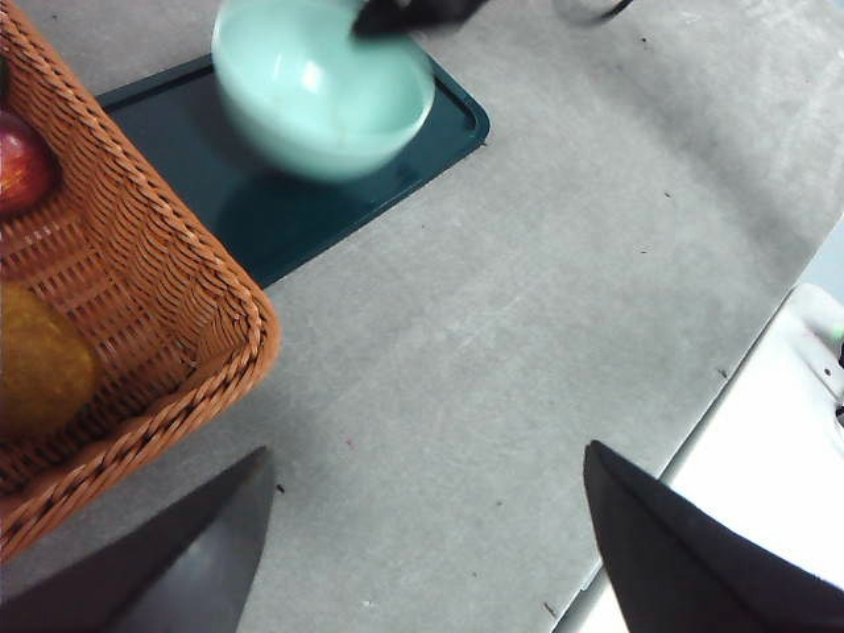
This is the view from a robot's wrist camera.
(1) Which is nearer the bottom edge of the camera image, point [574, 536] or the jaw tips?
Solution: point [574, 536]
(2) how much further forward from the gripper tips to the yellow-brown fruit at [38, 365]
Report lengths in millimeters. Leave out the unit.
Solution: 126
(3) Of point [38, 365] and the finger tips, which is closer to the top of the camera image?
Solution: point [38, 365]
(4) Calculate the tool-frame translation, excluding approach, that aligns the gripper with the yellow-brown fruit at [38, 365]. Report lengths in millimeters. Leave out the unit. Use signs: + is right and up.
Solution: -167, -37
